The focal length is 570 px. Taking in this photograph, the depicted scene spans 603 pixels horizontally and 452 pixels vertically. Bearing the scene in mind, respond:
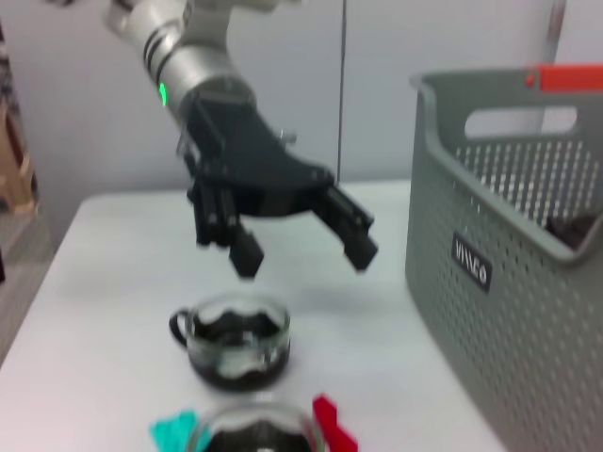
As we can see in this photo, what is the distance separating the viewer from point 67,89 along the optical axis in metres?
0.681

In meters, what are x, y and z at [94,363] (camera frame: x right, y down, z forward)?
(-0.161, 0.102, 0.437)

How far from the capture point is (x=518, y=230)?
30.5 centimetres

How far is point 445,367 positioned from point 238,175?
0.703 feet

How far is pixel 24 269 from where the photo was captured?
1990 millimetres

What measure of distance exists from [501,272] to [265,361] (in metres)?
0.165

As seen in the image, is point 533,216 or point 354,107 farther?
point 354,107

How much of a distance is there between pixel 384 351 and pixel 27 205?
2.303 m

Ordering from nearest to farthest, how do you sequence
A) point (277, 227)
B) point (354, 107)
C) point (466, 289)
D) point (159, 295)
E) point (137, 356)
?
point (466, 289) → point (137, 356) → point (159, 295) → point (277, 227) → point (354, 107)

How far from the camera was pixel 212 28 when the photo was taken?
0.404 meters

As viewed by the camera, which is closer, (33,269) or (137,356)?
(137,356)

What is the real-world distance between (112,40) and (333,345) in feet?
1.459

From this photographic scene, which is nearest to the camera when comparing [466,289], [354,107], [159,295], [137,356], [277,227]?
[466,289]

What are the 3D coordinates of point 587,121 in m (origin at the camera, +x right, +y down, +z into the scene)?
(0.260, -0.100, 0.535)

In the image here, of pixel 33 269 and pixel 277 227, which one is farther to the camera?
pixel 33 269

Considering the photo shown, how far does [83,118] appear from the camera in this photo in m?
0.699

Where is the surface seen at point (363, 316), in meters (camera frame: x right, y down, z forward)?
(0.048, 0.075, 0.488)

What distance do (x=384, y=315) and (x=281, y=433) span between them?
7.02 inches

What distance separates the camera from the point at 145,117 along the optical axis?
0.706m

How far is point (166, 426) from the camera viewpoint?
368 mm

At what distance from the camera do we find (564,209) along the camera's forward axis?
569mm

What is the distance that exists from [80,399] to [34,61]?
1.428 feet

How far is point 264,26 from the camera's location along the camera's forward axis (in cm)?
67.1
